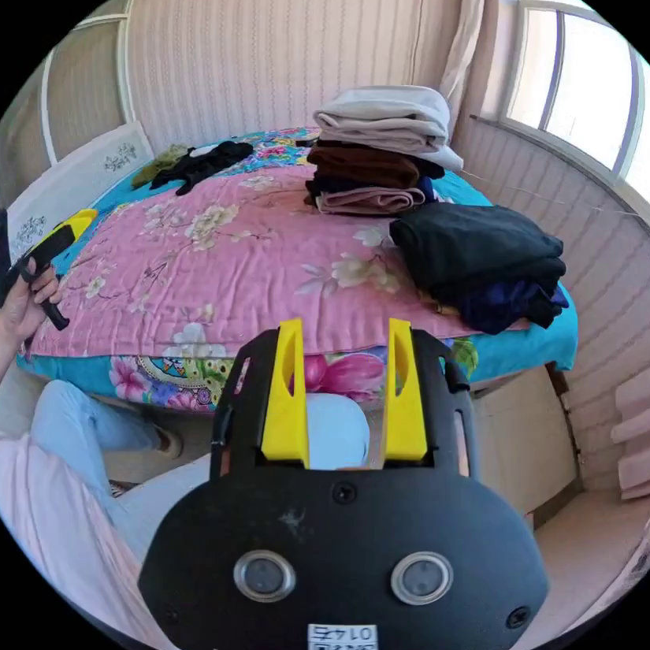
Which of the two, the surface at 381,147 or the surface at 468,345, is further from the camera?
Looks like the surface at 381,147.
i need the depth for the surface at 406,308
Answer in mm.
The camera is 339mm from the surface at 406,308.
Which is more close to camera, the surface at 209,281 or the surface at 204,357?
The surface at 204,357, I think.
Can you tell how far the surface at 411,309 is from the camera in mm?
Maybe 337mm.
